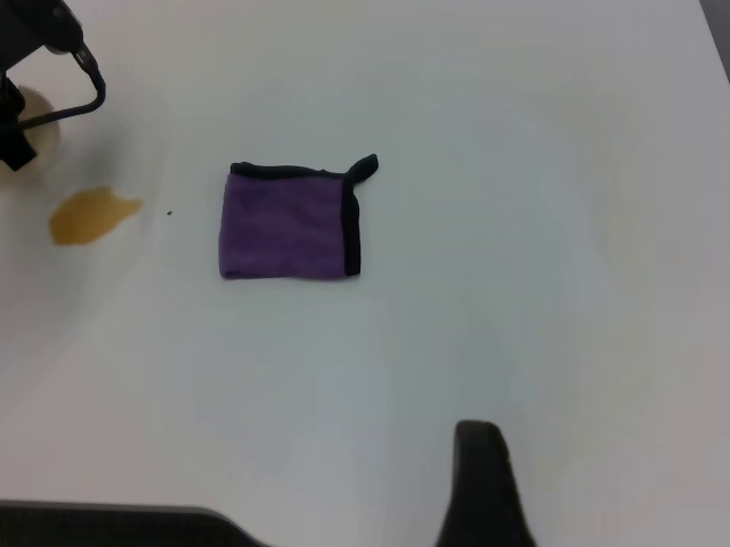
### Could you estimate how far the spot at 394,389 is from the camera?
In camera coordinates, the spot at 394,389 has a depth of 503mm.

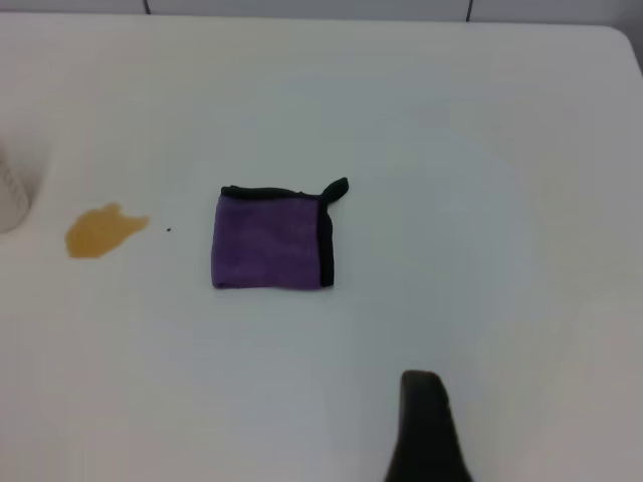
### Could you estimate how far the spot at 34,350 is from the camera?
In camera coordinates, the spot at 34,350 has a depth of 530mm.

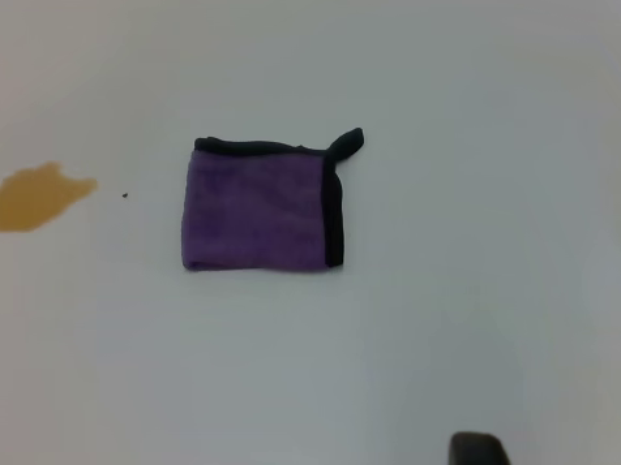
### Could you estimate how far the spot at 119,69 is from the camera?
In camera coordinates, the spot at 119,69 has a depth of 673mm.

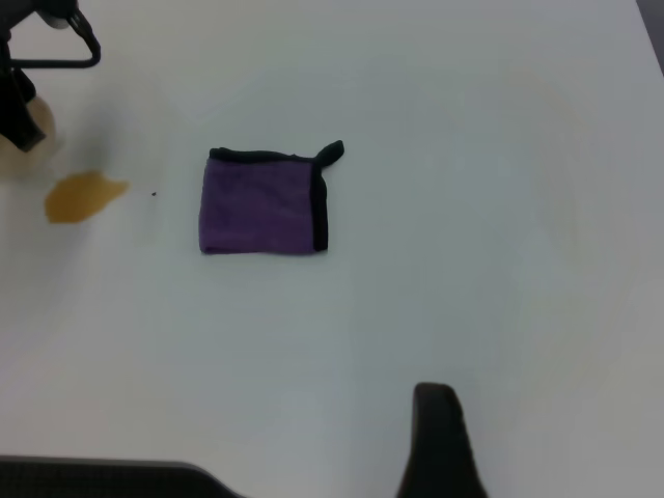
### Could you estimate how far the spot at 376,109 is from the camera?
In camera coordinates, the spot at 376,109 has a depth of 648mm.

